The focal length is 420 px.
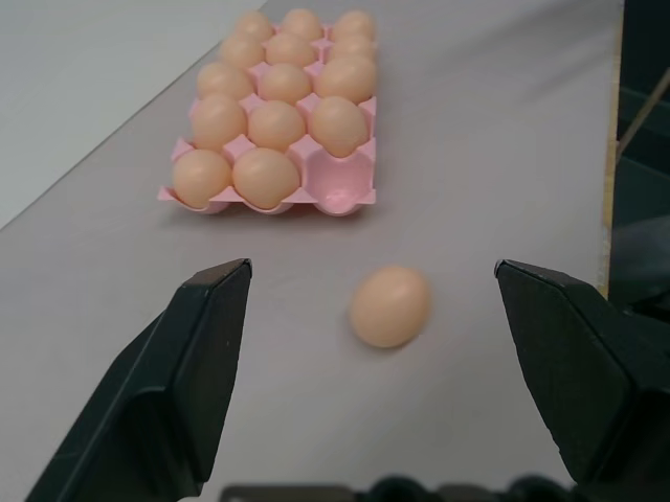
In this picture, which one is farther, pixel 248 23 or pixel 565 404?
pixel 248 23

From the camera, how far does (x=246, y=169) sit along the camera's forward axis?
0.240 m

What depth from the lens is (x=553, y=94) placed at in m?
0.341

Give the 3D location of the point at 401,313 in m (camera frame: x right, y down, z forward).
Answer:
(0.032, 0.028, 0.201)

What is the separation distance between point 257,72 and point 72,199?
0.163 metres

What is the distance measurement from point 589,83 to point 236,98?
0.296m

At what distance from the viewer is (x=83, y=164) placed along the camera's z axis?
0.309 metres

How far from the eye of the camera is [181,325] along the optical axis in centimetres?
6.8

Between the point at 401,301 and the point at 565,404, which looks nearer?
the point at 565,404

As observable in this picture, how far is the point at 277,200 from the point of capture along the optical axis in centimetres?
25.2

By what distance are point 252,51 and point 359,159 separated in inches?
5.60

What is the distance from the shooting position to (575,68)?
0.363m

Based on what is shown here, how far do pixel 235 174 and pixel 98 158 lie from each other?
0.462 feet

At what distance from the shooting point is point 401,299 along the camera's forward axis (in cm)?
20.1

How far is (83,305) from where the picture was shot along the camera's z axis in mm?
234

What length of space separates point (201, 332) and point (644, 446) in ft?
0.230

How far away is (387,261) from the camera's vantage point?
0.799ft

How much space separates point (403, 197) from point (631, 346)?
0.221m

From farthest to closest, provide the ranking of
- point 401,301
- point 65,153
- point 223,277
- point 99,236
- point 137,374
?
point 65,153 → point 99,236 → point 401,301 → point 223,277 → point 137,374

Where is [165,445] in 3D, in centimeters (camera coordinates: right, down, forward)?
(-2.6, 2.9, 6.3)

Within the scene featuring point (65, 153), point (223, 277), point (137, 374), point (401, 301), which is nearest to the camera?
point (137, 374)

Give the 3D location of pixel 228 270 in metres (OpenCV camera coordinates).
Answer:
(-0.023, 0.003, 0.090)

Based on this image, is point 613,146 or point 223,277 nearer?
point 223,277
